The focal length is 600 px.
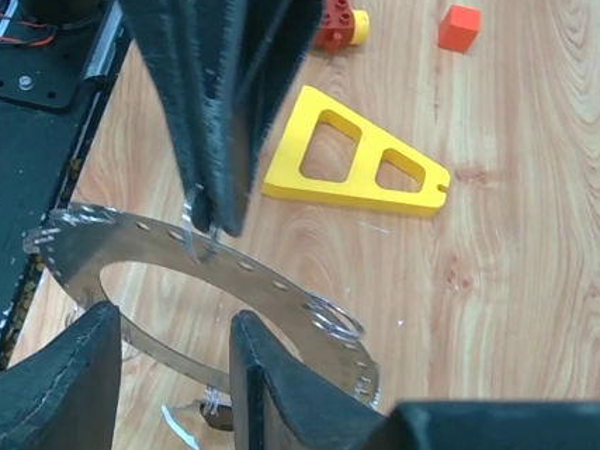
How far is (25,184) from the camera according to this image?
39.6 cm

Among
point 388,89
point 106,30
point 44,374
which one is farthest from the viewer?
point 388,89

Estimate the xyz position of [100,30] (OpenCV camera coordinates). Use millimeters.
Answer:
(-160, -157, 469)

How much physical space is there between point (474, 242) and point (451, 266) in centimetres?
2.8

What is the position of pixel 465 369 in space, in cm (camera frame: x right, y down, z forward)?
(10.5, 9.4, 41.0)

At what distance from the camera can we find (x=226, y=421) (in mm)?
353

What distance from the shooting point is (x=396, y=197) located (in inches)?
17.42

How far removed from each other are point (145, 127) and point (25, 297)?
0.15m

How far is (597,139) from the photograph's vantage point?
0.53 metres

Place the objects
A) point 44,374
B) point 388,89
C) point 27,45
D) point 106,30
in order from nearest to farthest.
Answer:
point 44,374 → point 27,45 → point 106,30 → point 388,89

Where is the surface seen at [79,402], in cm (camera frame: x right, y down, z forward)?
(-3.6, 2.9, 9.4)

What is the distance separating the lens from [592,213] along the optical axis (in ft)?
1.62

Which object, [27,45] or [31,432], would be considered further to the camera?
[27,45]

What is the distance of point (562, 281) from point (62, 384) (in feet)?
1.41

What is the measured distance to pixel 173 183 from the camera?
425 millimetres

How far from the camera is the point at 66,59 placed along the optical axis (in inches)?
17.56

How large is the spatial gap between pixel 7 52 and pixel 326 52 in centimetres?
25.6

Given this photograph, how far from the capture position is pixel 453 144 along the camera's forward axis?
497 mm

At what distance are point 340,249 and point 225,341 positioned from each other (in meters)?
0.11

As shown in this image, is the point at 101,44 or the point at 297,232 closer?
the point at 297,232

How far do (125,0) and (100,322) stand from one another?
0.257 ft

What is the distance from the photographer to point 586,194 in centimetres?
50.1

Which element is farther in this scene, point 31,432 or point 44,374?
point 44,374
